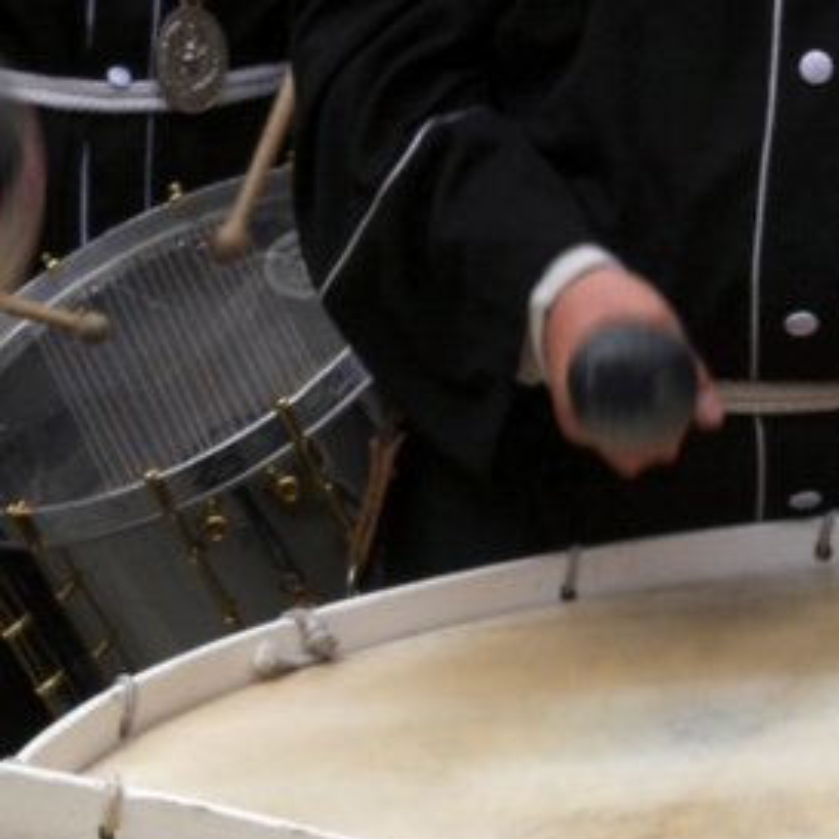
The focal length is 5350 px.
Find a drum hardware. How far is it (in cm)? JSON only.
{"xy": [195, 551], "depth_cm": 295.0}
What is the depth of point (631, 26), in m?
2.668
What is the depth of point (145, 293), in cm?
303.7
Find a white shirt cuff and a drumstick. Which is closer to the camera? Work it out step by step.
White shirt cuff: at (545, 302), depth ≈ 257.2 cm
Drumstick: at (256, 176), depth ≈ 299.1 cm
Comparison: 257.2 < 299.1
Closer to the camera: white shirt cuff
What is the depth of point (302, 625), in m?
2.513
